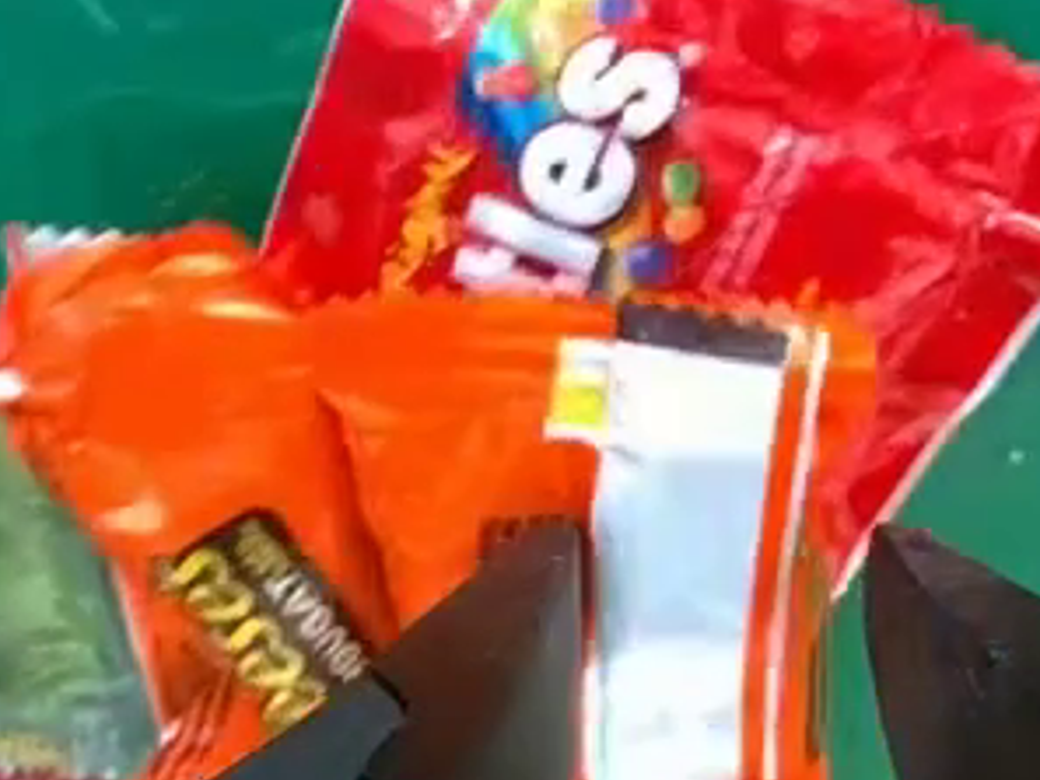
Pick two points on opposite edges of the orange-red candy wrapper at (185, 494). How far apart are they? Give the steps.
Real size: about 2.7 cm
Opposite edges: (90, 530), (339, 437)
Size in pixels = sqrt((339 - 90)^2 + (530 - 437)^2) = 266 px
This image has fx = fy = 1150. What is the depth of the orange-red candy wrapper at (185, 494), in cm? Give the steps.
Depth = focal length * real size / size in pixels = 1150 * 2.7 / 266 = 11.7 cm
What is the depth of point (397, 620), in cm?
11.3
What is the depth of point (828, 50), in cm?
10.4
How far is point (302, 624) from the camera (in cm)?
11.3
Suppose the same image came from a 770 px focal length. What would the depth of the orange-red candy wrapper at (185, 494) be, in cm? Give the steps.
Depth = focal length * real size / size in pixels = 770 * 2.7 / 266 = 7.8 cm
